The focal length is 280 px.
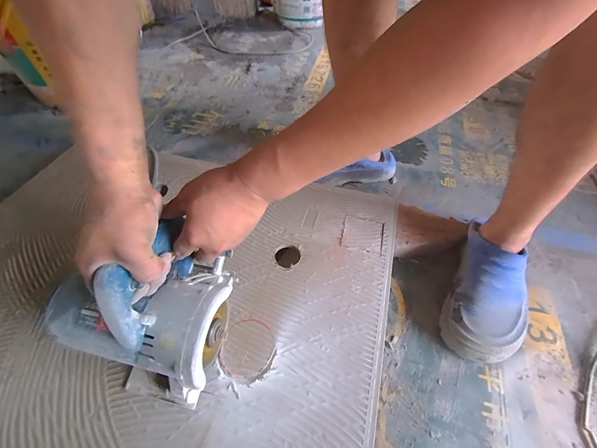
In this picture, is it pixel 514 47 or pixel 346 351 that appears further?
pixel 346 351

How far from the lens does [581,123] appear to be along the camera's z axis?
0.29 m

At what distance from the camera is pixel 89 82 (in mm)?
236

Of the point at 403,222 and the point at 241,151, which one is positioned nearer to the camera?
the point at 403,222

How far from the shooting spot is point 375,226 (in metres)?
0.52

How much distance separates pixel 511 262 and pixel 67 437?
624 millimetres

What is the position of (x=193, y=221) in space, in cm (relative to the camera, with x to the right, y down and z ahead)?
(-10.4, -0.2, 28.3)

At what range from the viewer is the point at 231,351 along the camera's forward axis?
388 mm

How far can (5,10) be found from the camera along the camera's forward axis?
2.212 ft

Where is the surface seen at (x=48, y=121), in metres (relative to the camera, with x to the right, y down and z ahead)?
(-0.735, -0.301, 0.838)

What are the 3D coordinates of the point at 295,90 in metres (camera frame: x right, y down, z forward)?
(-0.011, -0.442, 0.945)

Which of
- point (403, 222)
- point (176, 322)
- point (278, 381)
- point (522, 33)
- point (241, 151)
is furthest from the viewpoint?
point (241, 151)

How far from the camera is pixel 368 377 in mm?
371

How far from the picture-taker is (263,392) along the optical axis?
0.36 m

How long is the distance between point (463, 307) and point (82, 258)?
1.595 feet

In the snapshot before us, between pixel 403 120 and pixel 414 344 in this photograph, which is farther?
pixel 414 344

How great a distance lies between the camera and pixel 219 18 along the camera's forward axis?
1.37 metres

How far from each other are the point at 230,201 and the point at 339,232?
0.28m

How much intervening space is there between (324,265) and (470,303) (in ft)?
0.74

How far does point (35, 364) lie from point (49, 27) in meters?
0.40

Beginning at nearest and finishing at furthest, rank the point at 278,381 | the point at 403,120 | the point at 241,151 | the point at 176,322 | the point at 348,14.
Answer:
the point at 403,120
the point at 176,322
the point at 278,381
the point at 348,14
the point at 241,151

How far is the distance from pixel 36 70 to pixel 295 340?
1013 millimetres

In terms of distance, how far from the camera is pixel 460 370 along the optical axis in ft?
1.39
